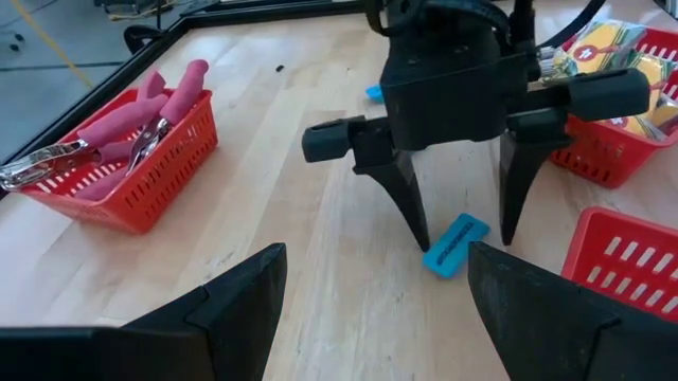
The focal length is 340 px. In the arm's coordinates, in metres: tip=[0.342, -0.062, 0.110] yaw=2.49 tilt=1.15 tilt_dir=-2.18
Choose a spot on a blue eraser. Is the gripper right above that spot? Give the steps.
Blue eraser: pixel (443, 259)
Going straight down, the gripper lands at: (383, 377)
Offset right in the image ≈ 0.044 m
Offset up in the image ≈ 0.065 m
Image right, in the arm's axes = (cos(yaw), sin(yaw)) = (cos(2.49), sin(2.49)) = (-0.795, 0.606)
Image up, in the arm's axes = (-sin(yaw), cos(yaw)) = (-0.606, -0.795)
Move = offset right · image right + offset up · image up = 0.044 · (-0.795, 0.606) + 0.065 · (-0.606, -0.795) = (-0.074, -0.025) m
Goal = tip + move = (0.342, -0.062) + (-0.074, -0.025) = (0.268, -0.087) m
Distance to move = √((-0.074)² + (-0.025)²) = 0.078 m
Lined up (within 0.02 m)? 0.078 ≥ 0.02, so no
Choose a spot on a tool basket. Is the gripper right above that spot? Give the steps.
Tool basket: pixel (130, 210)
Going straight down, the gripper lands at: (383, 377)
Offset right in the image ≈ -0.188 m
Offset up in the image ≈ 0.119 m
Image right, in the arm's axes = (cos(yaw), sin(yaw)) = (cos(2.49), sin(2.49)) = (-0.795, 0.606)
Image up, in the arm's axes = (-sin(yaw), cos(yaw)) = (-0.606, -0.795)
Move = offset right · image right + offset up · image up = -0.188 · (-0.795, 0.606) + 0.119 · (-0.606, -0.795) = (0.077, -0.209) m
Goal = tip + move = (0.342, -0.062) + (0.077, -0.209) = (0.419, -0.271) m
Distance to move = √(0.077² + (-0.209)²) = 0.223 m
Lined up (within 0.02 m)? 0.223 ≥ 0.02, so no
